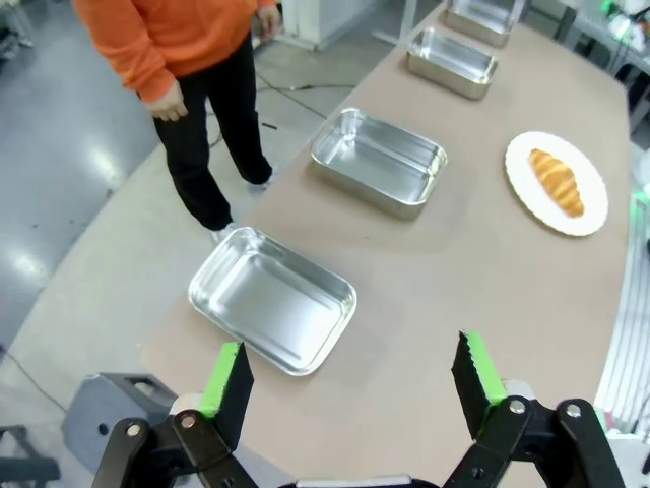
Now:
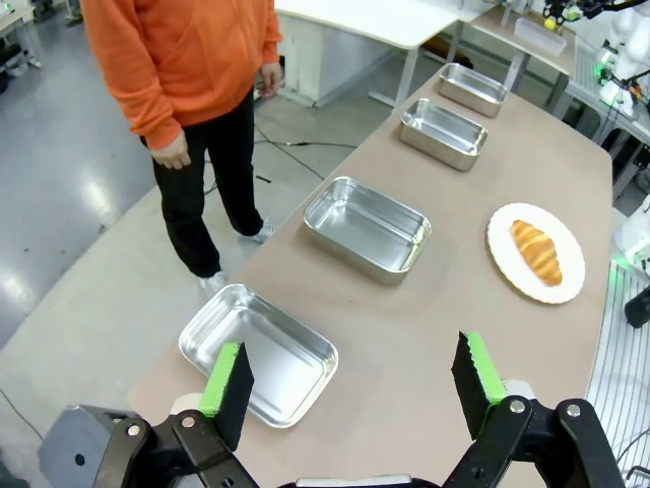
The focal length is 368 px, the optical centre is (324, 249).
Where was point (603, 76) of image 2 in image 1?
[611, 12]
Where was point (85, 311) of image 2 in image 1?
[100, 277]
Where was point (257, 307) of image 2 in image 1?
[269, 251]
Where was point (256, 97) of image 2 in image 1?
[255, 44]
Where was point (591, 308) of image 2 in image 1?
[615, 241]
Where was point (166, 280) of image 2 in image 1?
[178, 236]
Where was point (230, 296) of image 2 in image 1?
[239, 241]
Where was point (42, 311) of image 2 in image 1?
[56, 284]
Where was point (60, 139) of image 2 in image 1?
[59, 111]
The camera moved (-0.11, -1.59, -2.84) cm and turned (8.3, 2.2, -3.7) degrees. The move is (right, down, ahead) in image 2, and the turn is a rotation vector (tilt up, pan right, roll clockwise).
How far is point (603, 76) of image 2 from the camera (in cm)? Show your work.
Match in image 1: (611, 12)
Lens distortion: too large to triangulate
Depth by eye: about 140.4 cm
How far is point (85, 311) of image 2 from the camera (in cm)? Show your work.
Match in image 1: (100, 277)
Lens distortion: too large to triangulate
Depth by eye: about 139.9 cm
